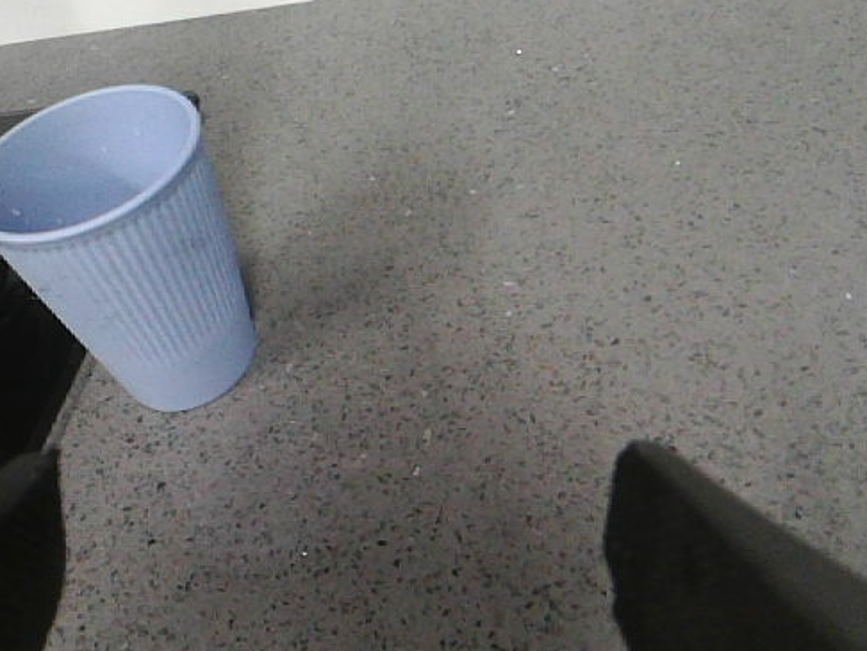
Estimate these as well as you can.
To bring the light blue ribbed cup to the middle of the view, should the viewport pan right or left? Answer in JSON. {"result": "left"}
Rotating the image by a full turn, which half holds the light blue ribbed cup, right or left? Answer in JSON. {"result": "left"}
